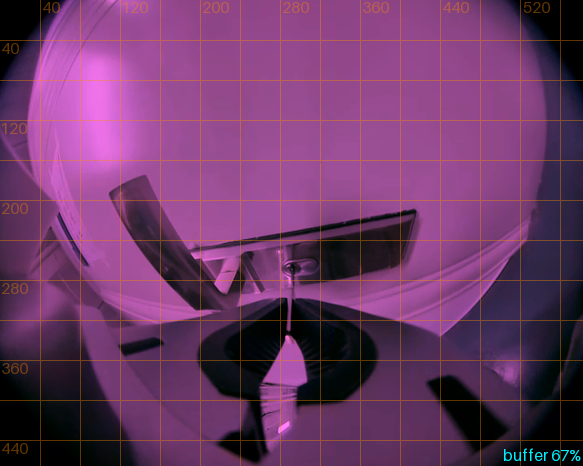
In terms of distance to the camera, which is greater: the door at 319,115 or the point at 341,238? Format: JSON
{"answer": "point at 341,238"}
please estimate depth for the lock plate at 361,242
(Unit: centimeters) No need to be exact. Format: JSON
{"answer_cm": 13}
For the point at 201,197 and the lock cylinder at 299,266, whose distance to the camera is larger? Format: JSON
{"answer": "lock cylinder at 299,266"}
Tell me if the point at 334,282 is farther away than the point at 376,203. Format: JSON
{"answer": true}
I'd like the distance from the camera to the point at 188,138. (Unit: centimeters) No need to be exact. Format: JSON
{"answer_cm": 9}
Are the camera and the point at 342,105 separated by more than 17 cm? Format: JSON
{"answer": false}
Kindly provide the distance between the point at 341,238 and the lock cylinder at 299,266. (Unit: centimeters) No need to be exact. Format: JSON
{"answer_cm": 5}
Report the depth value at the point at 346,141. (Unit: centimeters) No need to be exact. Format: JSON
{"answer_cm": 9}
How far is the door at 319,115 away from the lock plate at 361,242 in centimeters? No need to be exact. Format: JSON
{"answer_cm": 12}
